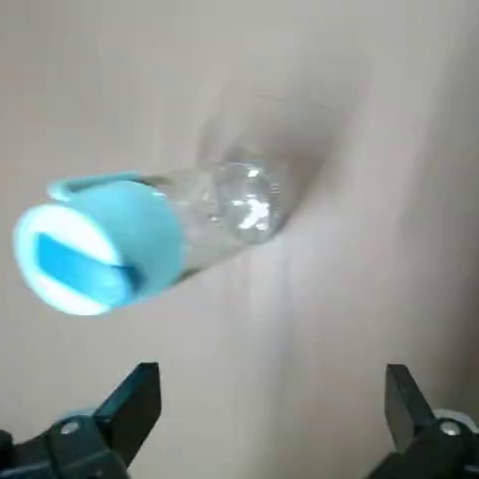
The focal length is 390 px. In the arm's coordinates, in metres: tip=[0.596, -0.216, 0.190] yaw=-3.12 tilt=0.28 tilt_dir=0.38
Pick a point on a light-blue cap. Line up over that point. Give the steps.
Light-blue cap: at (89, 244)
Spot straight below the gripper: (347, 256)
Error right in the picture ≈ -0.090 m
Error up in the picture ≈ 0.046 m
Picture right, in the arm's axes = (cos(yaw), sin(yaw)) = (cos(-3.12), sin(-3.12)) = (-1.000, -0.022)
Picture up, in the arm's axes = (-sin(yaw), cos(yaw)) = (0.022, -1.000)
Move = error right × picture right + error up × picture up = -0.090 × (-1.000, -0.022) + 0.046 × (0.022, -1.000) = (0.091, -0.044) m
New position = tip + move = (0.596, -0.216) + (0.091, -0.044) = (0.687, -0.260) m
Length of the move = √(0.091² + (-0.044)²) = 0.101 m
Lined up to begin with (within 0.02 m)? 0.101 ≥ 0.02, so no
